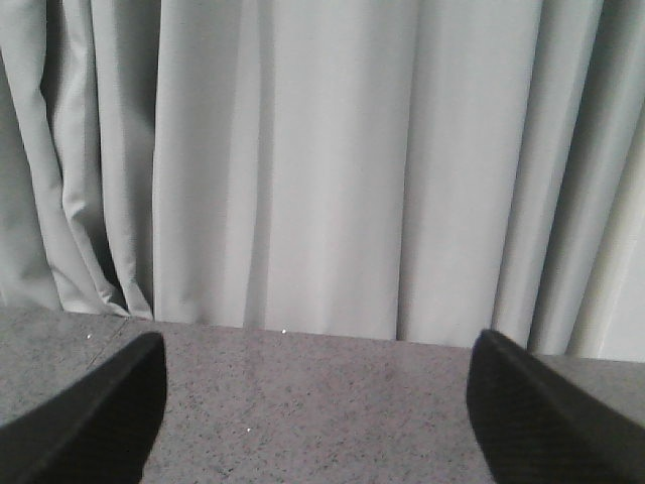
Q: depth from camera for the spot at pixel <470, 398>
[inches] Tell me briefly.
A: The spot at pixel <470, 398> sits 4.2 inches from the camera.
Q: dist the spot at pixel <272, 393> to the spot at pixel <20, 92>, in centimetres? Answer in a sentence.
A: As the crow flies, the spot at pixel <272, 393> to the spot at pixel <20, 92> is 38.4 centimetres.
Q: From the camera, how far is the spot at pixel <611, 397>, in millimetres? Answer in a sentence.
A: In this image, the depth of the spot at pixel <611, 397> is roughly 525 millimetres.
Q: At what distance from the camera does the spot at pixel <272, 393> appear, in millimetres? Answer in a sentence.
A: The spot at pixel <272, 393> is at a depth of 480 millimetres.
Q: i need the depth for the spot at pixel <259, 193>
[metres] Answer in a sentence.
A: The z-distance from the camera to the spot at pixel <259, 193> is 0.577 metres.
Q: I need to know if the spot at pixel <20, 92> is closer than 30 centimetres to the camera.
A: no
